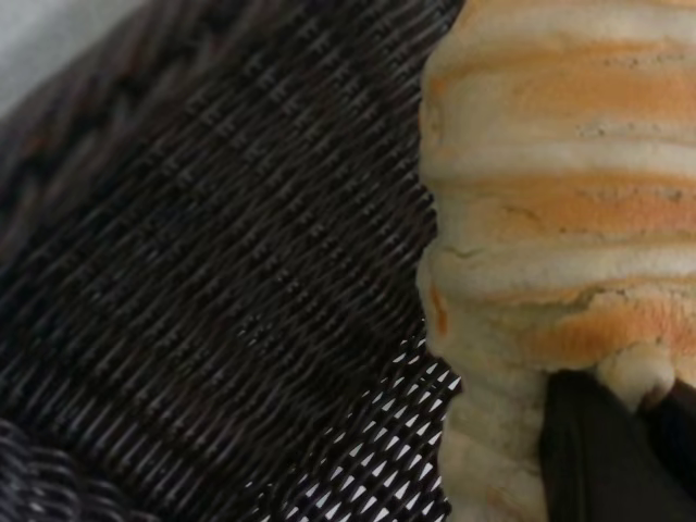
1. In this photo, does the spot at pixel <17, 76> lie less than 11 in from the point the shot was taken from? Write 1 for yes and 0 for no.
1
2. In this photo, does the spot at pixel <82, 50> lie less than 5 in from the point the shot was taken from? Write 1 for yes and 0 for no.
0
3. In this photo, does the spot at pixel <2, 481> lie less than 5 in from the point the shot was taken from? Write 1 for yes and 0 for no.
0
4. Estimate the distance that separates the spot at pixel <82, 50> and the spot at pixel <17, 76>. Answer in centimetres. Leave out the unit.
2.2
